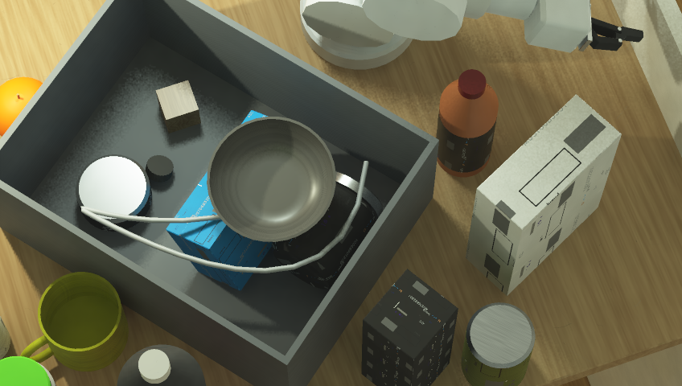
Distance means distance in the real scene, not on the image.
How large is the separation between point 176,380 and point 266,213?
0.297 meters

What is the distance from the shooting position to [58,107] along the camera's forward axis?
2.241 metres

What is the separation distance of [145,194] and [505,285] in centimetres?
42.1

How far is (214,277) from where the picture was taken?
2.256 metres

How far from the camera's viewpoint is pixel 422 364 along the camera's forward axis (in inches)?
82.57

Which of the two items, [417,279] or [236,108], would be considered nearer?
[417,279]

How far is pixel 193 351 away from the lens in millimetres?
2247

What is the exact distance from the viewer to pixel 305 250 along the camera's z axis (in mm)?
2196

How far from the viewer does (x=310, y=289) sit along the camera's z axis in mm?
2270

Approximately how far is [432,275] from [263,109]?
0.284 metres

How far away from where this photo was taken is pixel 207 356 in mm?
2244

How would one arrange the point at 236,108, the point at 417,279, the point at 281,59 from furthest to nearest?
the point at 236,108 → the point at 281,59 → the point at 417,279

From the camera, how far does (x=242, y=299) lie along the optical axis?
7.434 ft

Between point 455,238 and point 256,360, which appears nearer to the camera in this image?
point 256,360

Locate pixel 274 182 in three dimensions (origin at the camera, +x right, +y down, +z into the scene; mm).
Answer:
(-73, -12, 2193)

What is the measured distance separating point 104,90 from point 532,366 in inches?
23.36

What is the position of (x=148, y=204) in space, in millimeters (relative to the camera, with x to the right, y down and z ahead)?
(-221, 13, 2289)
